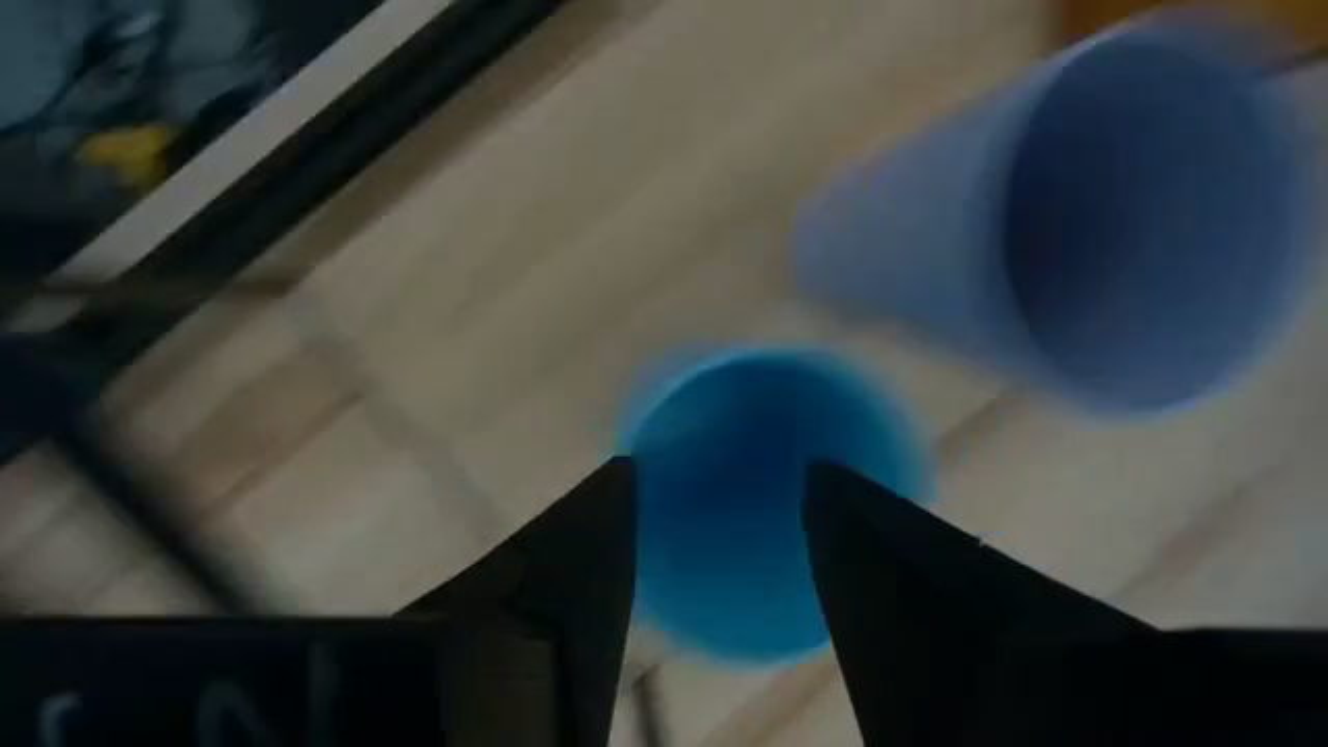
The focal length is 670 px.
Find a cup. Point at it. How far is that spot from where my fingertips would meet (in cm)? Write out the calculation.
Where the fingertips would meet: at (731, 496), depth ≈ 11.0 cm
Cup: at (1075, 231), depth ≈ 17.8 cm
Ahead = object depth − fingertip depth = 17.8 − 11.0 = 6.8 cm
Right of the fingertips ≈ 9.9 cm
Down from the fingertips ≈ -5.9 cm
Straight-line distance = √(ahead² + right² + down²) = √(6.8² + 9.9² + (-5.9)²) = 13.4 cm
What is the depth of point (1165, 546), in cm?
34.5
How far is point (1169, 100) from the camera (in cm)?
13.9
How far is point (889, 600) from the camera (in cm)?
7.5
